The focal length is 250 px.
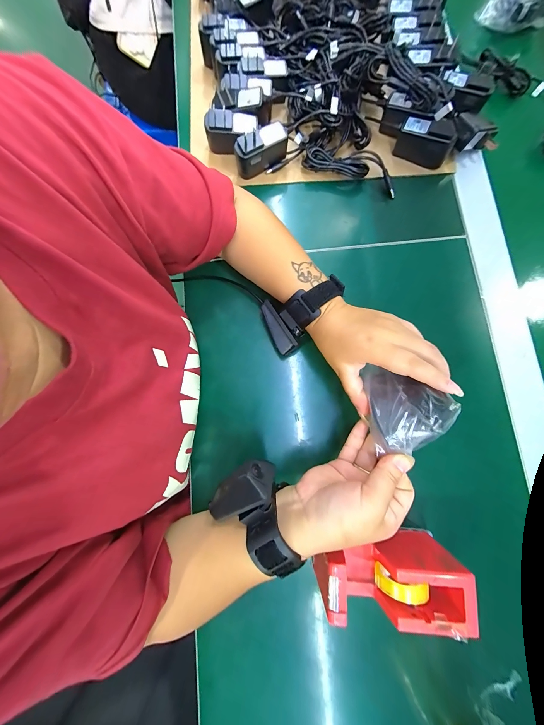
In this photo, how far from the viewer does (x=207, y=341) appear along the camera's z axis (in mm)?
335

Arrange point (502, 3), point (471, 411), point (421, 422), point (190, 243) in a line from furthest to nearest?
point (502, 3) > point (471, 411) > point (190, 243) > point (421, 422)

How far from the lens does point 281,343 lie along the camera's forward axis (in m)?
0.31

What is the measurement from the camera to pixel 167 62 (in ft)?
1.91

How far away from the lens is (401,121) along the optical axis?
1.111 feet

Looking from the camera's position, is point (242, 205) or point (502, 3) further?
point (502, 3)

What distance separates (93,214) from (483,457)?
0.48 m

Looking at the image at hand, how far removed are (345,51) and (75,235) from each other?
425 millimetres

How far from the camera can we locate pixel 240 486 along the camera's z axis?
0.21m

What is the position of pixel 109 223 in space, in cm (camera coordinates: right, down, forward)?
(-12.0, -10.3, 18.6)

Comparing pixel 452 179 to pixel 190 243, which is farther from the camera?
pixel 452 179

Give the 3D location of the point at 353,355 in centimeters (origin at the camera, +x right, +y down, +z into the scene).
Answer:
(7.6, -0.7, 23.4)

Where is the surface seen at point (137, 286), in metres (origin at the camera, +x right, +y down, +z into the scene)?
(-0.116, -0.065, 0.217)

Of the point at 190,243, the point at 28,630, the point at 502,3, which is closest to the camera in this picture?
the point at 28,630

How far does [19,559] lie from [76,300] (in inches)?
5.90

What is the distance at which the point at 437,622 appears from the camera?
212 mm

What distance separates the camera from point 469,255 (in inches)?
13.75

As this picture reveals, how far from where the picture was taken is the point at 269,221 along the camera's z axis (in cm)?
28.8

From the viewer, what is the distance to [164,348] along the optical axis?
245mm

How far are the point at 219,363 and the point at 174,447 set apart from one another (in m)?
0.13

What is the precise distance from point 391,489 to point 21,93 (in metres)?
0.34

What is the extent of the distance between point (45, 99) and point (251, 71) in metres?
0.34
